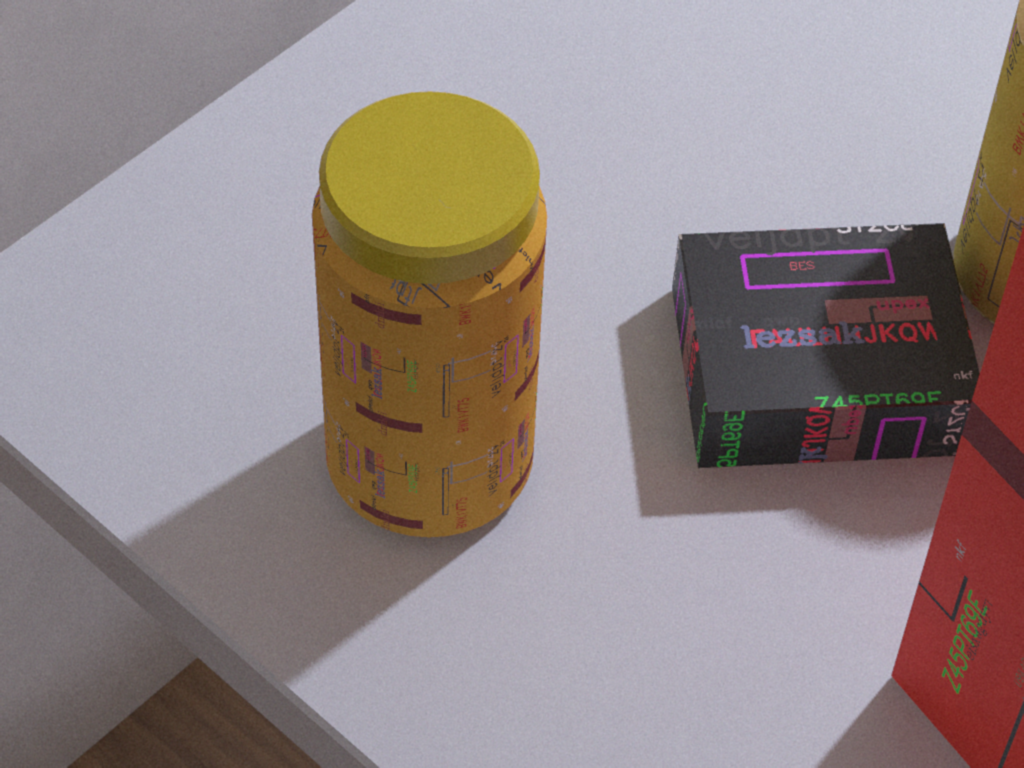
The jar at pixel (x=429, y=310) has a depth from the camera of 26.6 inches.
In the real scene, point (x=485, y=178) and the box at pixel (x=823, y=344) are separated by 6.2 inches, point to point.
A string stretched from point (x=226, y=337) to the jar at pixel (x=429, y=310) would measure 6.3 inches.
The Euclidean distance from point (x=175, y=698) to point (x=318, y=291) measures 33.0 inches.
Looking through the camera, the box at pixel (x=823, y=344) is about 30.8 inches away.
